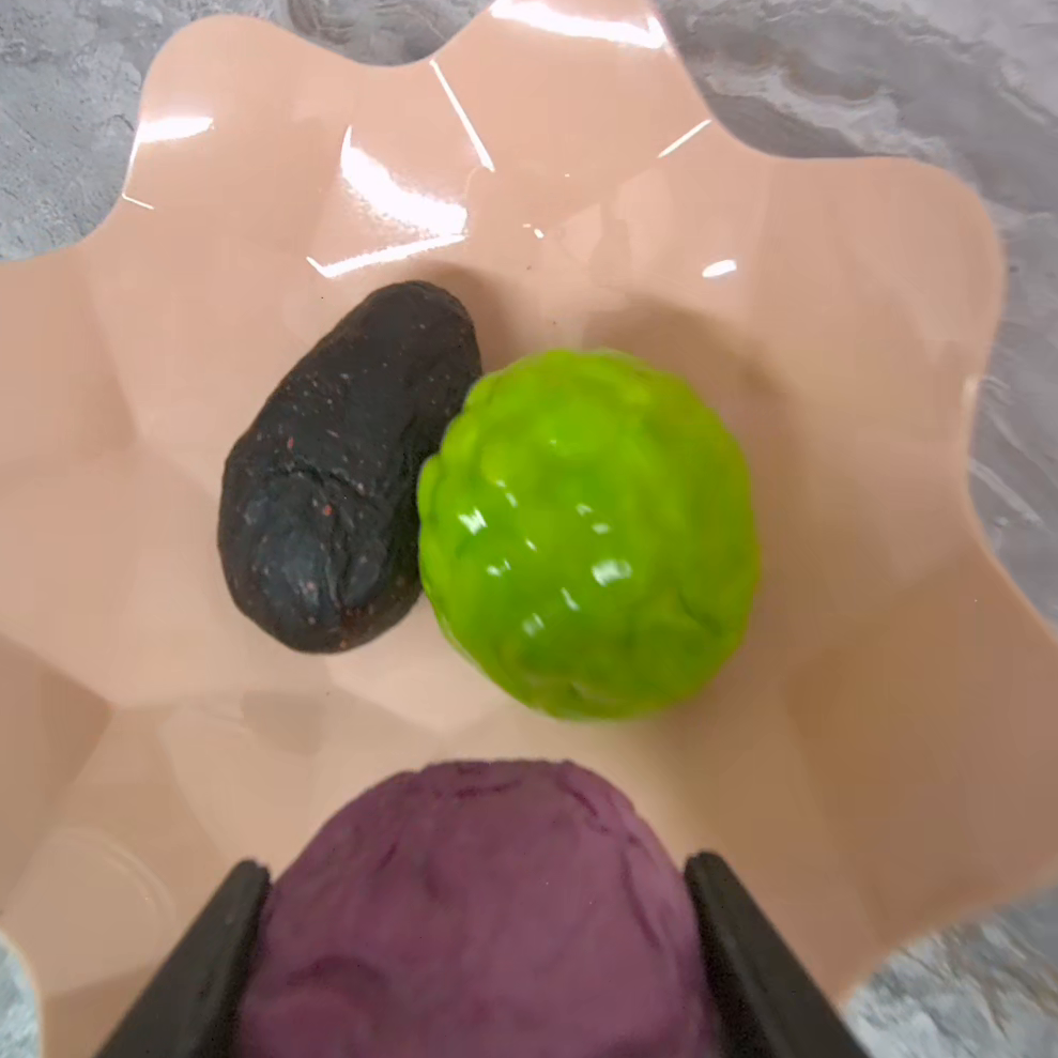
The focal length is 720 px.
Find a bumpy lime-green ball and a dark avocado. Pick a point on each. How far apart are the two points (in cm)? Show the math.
Bumpy lime-green ball: at (587, 537), depth ≈ 13.2 cm
Dark avocado: at (345, 484), depth ≈ 16.2 cm
Gap in the image plane ≈ 5.1 cm
Depth gap = 16.2 − 13.2 = 3.0 cm
Total distance = √(gap in the image plane² + depth gap²) = √(5.1² + 3.0²) = 5.9 cm
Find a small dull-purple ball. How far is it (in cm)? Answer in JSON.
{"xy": [475, 969], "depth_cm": 6.8}
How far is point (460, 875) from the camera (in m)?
0.07
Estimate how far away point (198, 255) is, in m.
0.20
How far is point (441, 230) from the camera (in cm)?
20.5
